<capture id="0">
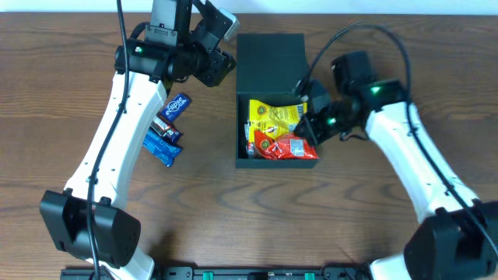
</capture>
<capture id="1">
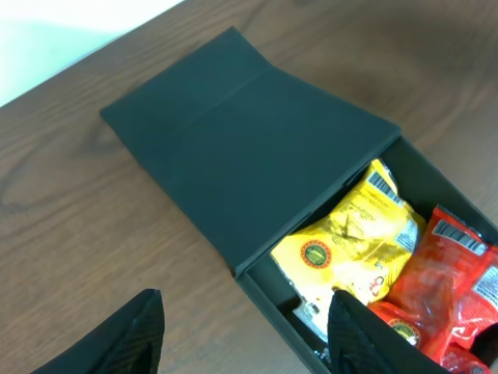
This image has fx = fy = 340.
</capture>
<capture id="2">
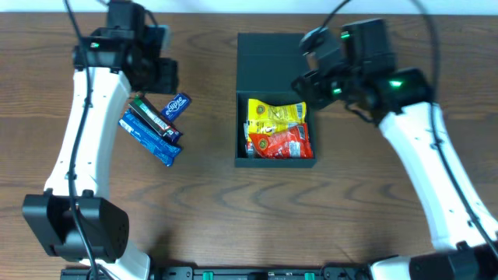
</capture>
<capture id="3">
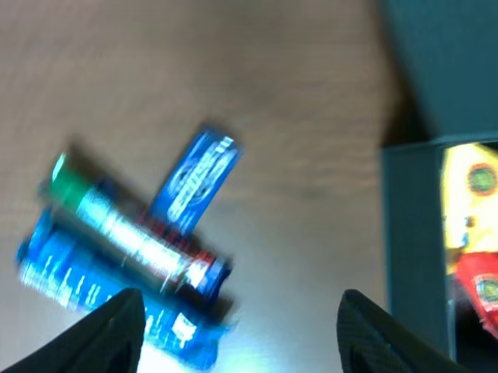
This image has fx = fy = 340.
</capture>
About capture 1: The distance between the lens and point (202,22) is 17.2 inches.
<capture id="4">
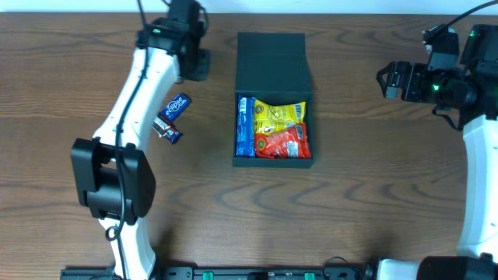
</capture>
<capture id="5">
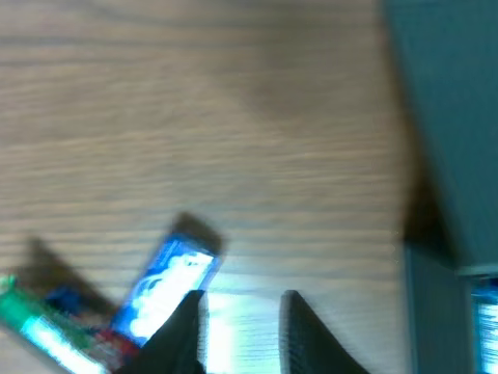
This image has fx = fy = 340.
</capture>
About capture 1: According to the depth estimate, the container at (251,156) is 13.0 inches from the camera.
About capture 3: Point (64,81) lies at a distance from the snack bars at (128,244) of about 5.8 inches.
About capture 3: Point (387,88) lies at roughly 12.3 inches from the camera.
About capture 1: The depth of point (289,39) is 17.2 inches.
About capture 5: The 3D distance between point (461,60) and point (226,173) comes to 6.5 inches.
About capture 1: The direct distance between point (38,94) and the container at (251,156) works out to 10.5 inches.
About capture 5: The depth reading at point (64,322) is 8.7 inches.
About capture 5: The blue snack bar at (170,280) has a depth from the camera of 8.8 inches.
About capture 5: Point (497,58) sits 8.2 inches from the camera.
